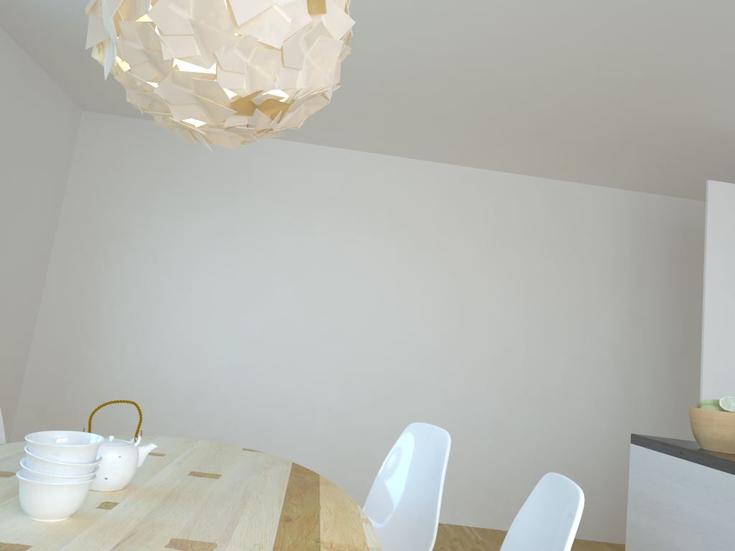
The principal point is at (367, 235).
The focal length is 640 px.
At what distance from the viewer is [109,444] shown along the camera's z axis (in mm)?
1557

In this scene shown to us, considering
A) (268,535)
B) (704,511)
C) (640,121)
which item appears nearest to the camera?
(268,535)

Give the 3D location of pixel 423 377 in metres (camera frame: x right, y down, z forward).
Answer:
(0.43, 1.07, 4.79)

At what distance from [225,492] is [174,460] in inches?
16.0

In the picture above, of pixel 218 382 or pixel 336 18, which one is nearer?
pixel 336 18

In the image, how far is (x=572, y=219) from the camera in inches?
201

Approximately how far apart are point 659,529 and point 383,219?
3070 mm

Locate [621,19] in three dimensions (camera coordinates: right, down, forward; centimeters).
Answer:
(111, -95, 278)

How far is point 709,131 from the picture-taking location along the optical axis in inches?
151

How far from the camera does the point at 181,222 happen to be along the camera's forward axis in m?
4.86

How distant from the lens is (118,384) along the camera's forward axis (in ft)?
15.1

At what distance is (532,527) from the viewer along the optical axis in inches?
63.3

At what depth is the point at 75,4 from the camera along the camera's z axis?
328 cm

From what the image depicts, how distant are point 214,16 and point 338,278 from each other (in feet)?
12.0

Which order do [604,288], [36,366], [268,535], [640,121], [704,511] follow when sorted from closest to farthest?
[268,535]
[704,511]
[640,121]
[36,366]
[604,288]

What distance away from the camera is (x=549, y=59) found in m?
3.22

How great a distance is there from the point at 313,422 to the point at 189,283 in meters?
1.39

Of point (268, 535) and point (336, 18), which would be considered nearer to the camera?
point (268, 535)

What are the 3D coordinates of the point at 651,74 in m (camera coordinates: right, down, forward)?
(1.44, -0.82, 3.23)

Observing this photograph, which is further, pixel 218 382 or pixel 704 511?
pixel 218 382

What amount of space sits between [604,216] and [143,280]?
143 inches

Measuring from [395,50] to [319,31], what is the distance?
6.59ft

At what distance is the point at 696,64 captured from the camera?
3.08 metres
